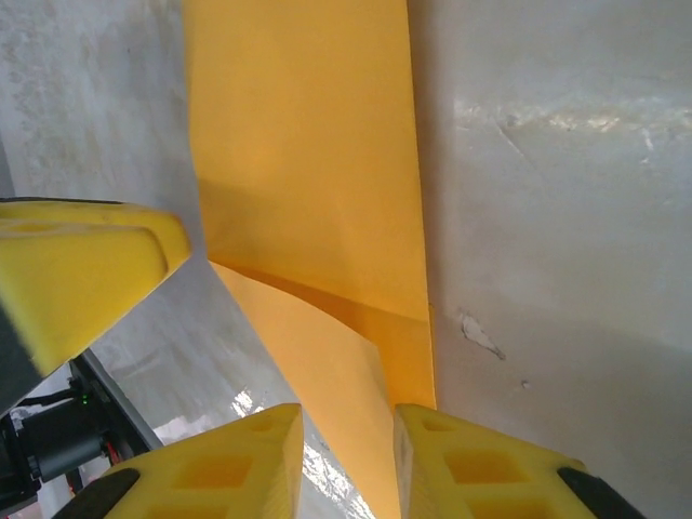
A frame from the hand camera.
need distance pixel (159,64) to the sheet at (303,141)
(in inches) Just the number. 4.0
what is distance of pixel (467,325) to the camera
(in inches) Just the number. 3.9
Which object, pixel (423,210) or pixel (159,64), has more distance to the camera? pixel (159,64)
